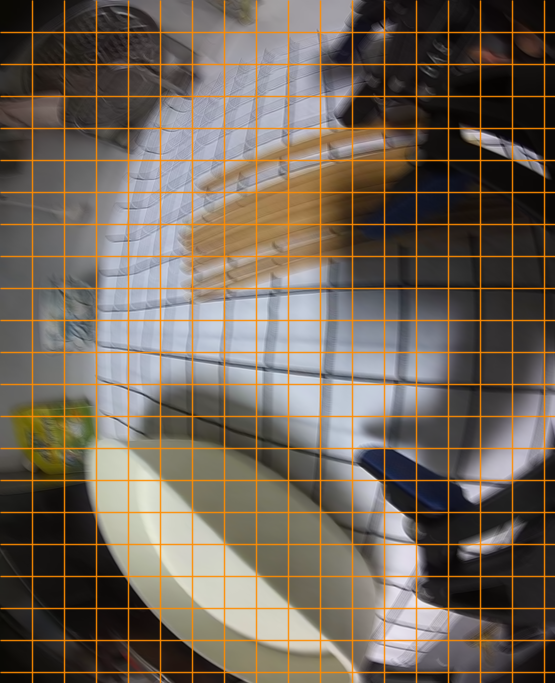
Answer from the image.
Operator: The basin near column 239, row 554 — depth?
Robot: Somewhere near 6.9 cm.
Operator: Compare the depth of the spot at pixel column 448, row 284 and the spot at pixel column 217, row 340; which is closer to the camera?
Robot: Should be the spot at pixel column 448, row 284.
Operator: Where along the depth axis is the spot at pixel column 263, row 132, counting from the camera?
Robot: That's 17.6 cm.
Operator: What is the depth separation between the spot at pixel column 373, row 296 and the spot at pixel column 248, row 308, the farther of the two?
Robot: The gap is 4.4 cm.
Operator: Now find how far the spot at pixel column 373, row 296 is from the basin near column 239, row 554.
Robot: About 13.0 cm, straight-line.
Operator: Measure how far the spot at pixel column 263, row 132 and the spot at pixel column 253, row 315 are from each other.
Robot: roughly 16.7 cm
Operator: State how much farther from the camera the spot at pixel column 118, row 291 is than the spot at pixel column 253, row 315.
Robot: About 11.0 cm further away.
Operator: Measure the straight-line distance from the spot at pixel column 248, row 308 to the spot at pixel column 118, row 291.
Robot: Just about 22.0 cm.
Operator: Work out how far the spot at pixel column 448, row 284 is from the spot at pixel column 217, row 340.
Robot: Close to 15.3 cm.
